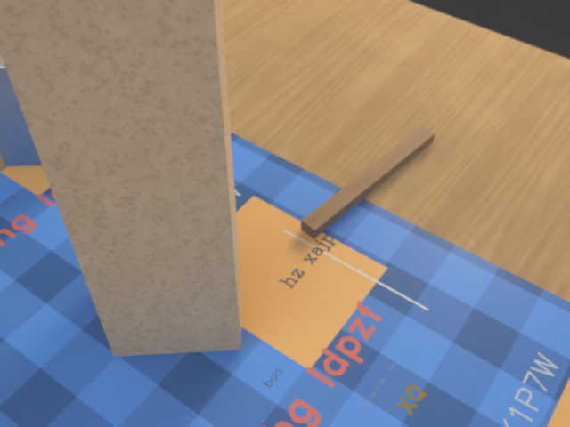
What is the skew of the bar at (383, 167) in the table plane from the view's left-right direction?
46 degrees

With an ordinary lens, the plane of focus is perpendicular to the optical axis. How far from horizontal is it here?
42 degrees

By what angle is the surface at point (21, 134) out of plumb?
0 degrees

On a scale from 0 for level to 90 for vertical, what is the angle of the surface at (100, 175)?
90 degrees

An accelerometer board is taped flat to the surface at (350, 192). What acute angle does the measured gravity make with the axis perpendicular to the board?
0 degrees

